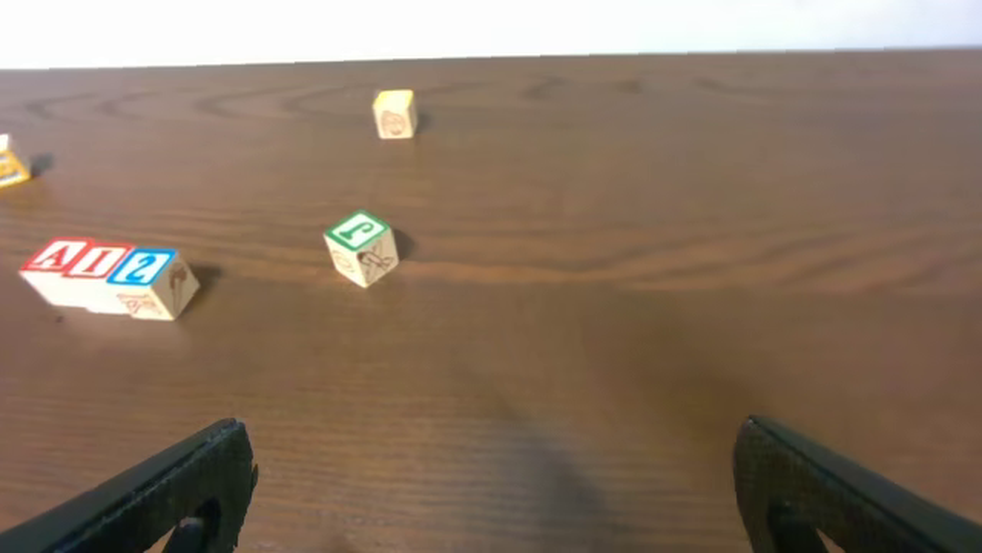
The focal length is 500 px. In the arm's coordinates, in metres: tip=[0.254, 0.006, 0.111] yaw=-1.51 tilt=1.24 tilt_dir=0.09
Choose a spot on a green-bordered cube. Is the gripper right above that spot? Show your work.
Green-bordered cube: at (359, 238)
Where the gripper would land: below the image
Gap right in the image ~ -0.082 m
Gap up in the image ~ 0.180 m
Image right, in the arm's axes = (cos(yaw), sin(yaw)) = (cos(-1.51), sin(-1.51)) = (0.061, -0.998)
Image up, in the arm's axes = (-sin(yaw), cos(yaw)) = (0.998, 0.061)
Move = gap right * image right + gap up * image up = -0.082 * (0.061, -0.998) + 0.180 * (0.998, 0.061) = (0.175, 0.093) m
Target = tip + move = (0.254, 0.006) + (0.175, 0.093) = (0.429, 0.099) m
Length of the move = sqrt(0.175**2 + 0.093**2) = 0.198 m
Lined up (within 0.02 m)? 0.198 >= 0.02, so no
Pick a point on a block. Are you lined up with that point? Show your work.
Block: at (393, 106)
Where the gripper would land: below the image
Gap right in the image ~ -0.086 m
Gap up in the image ~ 0.348 m
Image right, in the arm's axes = (cos(yaw), sin(yaw)) = (cos(-1.51), sin(-1.51)) = (0.061, -0.998)
Image up, in the arm's axes = (-sin(yaw), cos(yaw)) = (0.998, 0.061)
Move = gap right * image right + gap up * image up = -0.086 * (0.061, -0.998) + 0.348 * (0.998, 0.061) = (0.342, 0.107) m
Target = tip + move = (0.254, 0.006) + (0.342, 0.107) = (0.596, 0.113) m
Length of the move = sqrt(0.342**2 + 0.107**2) = 0.358 m
Lined up (within 0.02 m)? 0.358 >= 0.02, so no
